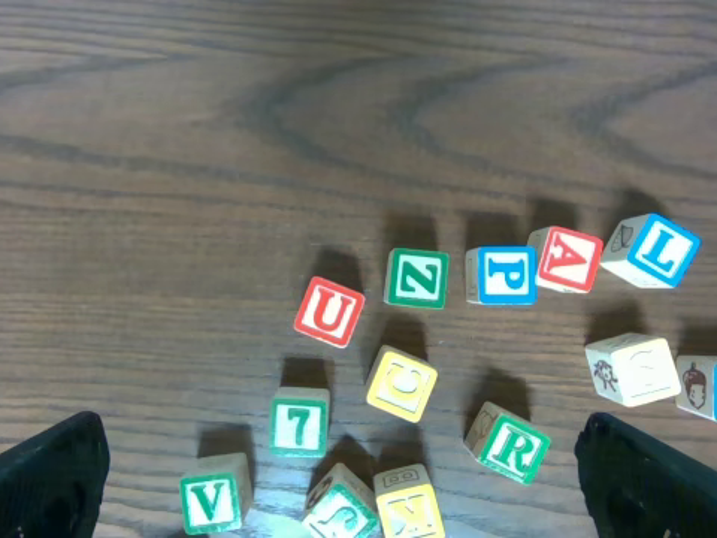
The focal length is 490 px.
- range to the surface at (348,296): 26 cm
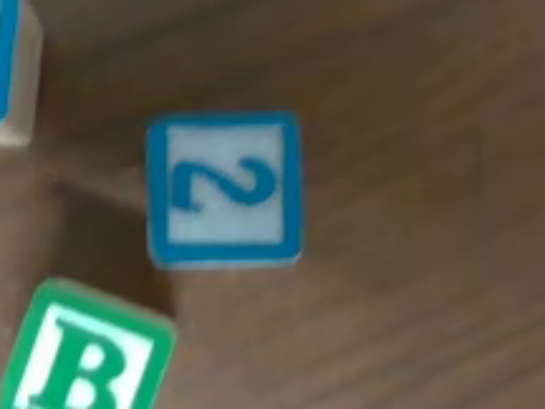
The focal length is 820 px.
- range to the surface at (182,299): 20 cm
